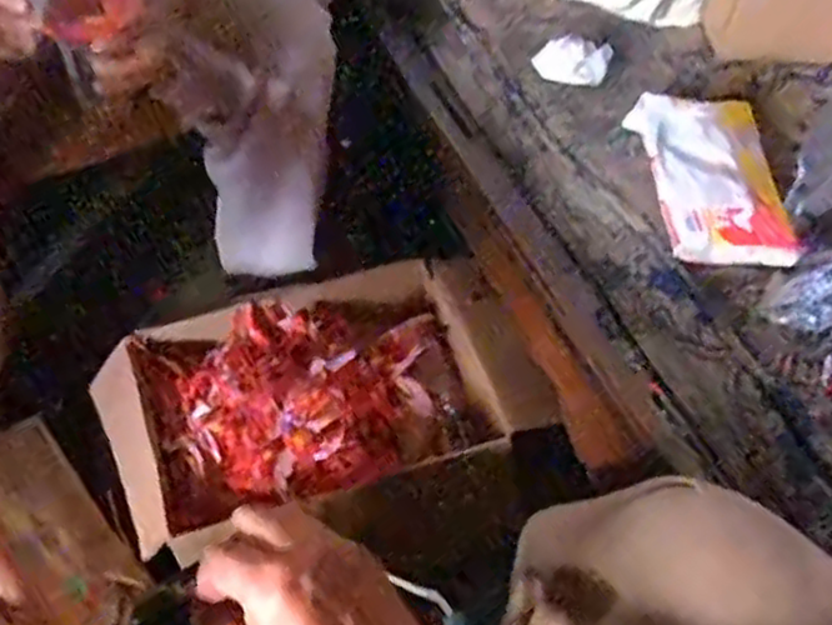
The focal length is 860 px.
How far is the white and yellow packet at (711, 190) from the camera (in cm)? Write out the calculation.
Opposite edges: (644, 92), (792, 266)
Physical size: about 18.7 cm
Size in pixels = sqrt((792 - 644)^2 + (266 - 92)^2) = 228 px
Depth = focal length * physical size / size in pixels = 860 * 18.7 / 228 = 70.5 cm
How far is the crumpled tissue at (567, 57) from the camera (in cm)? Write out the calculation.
Opposite edges: (532, 56), (606, 74)
Physical size: about 7.3 cm
Size in pixels = sqrt((606 - 532)^2 + (74 - 56)^2) = 76 px
Depth = focal length * physical size / size in pixels = 860 * 7.3 / 76 = 82.6 cm
